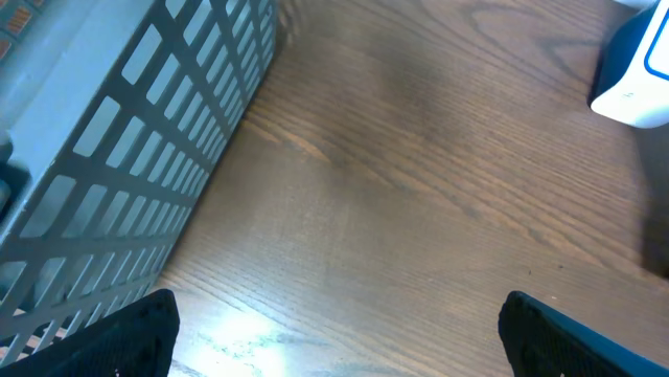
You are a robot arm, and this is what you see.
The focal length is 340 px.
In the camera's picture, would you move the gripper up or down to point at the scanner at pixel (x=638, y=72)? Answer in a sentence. The answer is up.
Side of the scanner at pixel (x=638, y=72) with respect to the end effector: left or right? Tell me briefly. Right for the scanner at pixel (x=638, y=72).
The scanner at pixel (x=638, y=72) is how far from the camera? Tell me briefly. Around 36.2 cm.
